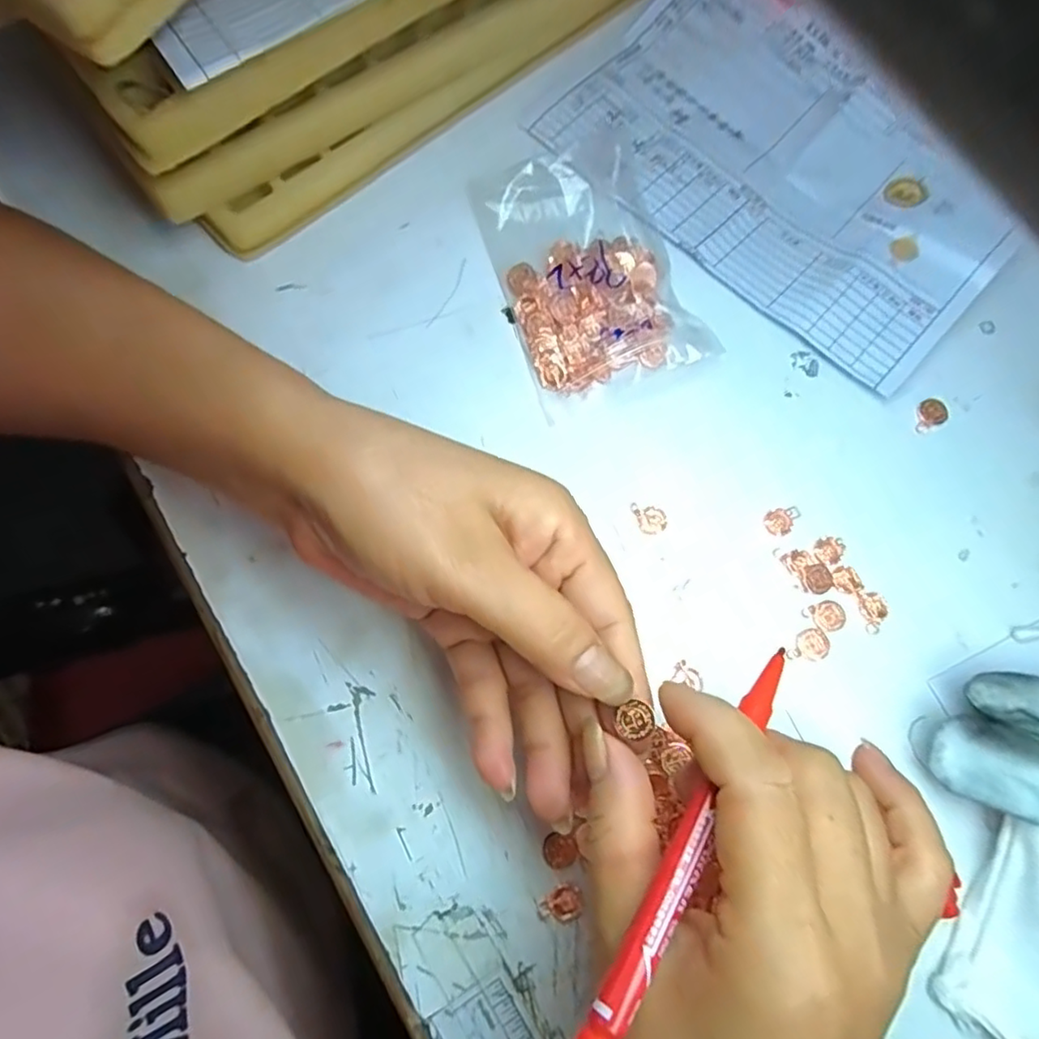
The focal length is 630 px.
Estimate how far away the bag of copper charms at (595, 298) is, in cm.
26.6
